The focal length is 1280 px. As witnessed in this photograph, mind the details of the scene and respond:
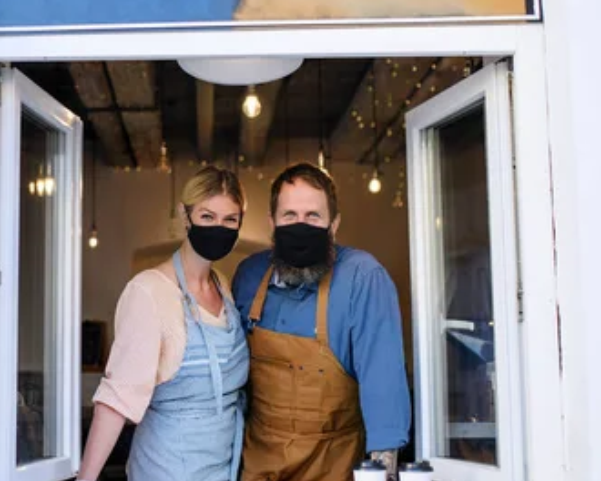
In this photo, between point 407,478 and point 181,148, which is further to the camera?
point 181,148

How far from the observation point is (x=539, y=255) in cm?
349

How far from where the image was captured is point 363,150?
1131cm

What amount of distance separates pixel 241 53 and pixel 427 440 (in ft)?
4.95

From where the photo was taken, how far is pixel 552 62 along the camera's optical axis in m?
3.48

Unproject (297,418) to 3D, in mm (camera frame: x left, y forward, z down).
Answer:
(10, 4660, 640)

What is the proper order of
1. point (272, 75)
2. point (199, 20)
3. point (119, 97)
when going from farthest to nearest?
1. point (119, 97)
2. point (272, 75)
3. point (199, 20)

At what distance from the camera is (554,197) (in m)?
3.47

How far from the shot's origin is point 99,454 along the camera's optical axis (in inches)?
163

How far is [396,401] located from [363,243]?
7.18 meters

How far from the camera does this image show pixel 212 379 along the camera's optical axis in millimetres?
4420

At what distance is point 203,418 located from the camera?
4408mm

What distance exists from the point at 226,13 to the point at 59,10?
18.2 inches

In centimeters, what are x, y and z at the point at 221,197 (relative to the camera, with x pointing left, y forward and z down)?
(28, 455, -15)

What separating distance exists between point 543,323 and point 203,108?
567 cm

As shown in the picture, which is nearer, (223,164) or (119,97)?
(119,97)

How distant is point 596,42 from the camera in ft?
11.0

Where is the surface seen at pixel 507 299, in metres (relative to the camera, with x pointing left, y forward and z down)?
(-0.59, 3.68, 0.17)

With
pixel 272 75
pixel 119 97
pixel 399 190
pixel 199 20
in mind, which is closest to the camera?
pixel 199 20

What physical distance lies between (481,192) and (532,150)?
368mm

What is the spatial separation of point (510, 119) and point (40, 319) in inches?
62.7

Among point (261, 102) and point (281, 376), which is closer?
point (281, 376)

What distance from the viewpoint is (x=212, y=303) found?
4575 mm
